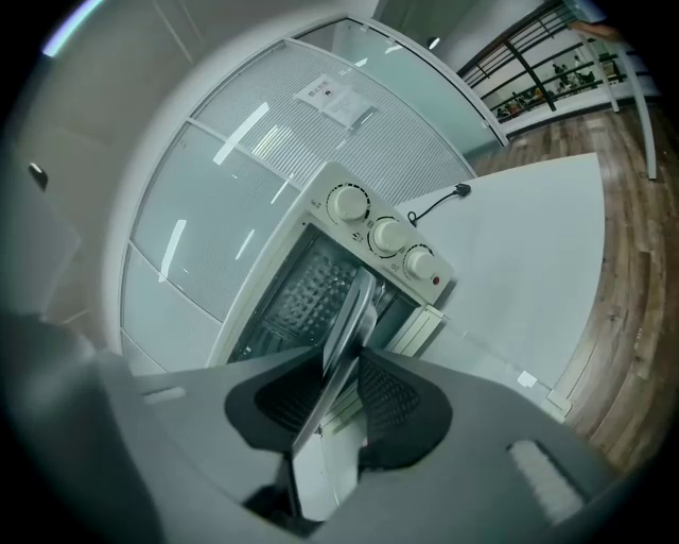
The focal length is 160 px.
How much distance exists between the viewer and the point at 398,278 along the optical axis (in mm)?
211

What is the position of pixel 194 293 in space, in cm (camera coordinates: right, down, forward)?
(-105.8, 17.2, 89.6)

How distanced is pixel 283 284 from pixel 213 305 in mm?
931

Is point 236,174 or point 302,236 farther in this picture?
point 236,174

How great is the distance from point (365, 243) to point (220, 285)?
1128mm

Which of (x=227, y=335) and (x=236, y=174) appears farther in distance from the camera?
(x=236, y=174)

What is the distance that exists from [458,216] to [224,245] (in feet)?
3.83

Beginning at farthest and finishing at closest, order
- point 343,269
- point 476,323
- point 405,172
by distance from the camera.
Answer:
point 405,172
point 343,269
point 476,323

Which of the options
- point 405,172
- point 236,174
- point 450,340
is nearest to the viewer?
point 450,340

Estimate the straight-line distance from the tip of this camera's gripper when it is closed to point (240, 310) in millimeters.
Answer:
150

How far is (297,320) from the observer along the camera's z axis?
45.9 cm

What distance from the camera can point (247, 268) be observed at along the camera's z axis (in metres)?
0.93

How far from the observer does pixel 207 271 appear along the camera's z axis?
34.92 inches

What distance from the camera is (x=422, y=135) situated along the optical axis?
0.91 metres

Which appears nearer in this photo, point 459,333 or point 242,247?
point 459,333

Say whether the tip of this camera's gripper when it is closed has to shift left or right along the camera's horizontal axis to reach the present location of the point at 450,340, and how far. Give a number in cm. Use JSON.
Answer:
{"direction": "right", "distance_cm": 16.0}

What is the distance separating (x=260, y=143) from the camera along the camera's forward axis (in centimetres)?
77.6

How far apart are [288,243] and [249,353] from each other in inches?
11.49

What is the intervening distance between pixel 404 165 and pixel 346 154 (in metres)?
0.41

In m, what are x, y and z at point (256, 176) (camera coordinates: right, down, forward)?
(-0.524, -0.563, 0.821)

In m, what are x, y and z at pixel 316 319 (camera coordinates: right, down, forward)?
(-0.078, 0.150, 0.469)

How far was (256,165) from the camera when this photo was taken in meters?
0.81

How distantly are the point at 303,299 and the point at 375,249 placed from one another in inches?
12.42

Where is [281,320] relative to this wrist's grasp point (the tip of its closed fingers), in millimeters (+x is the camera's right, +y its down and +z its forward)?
(-175, 98, 342)

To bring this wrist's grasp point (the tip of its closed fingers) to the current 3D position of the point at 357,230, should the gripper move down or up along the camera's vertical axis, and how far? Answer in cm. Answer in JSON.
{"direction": "up", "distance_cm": 10.1}

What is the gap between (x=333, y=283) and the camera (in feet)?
1.49

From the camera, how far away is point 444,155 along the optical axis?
973 mm
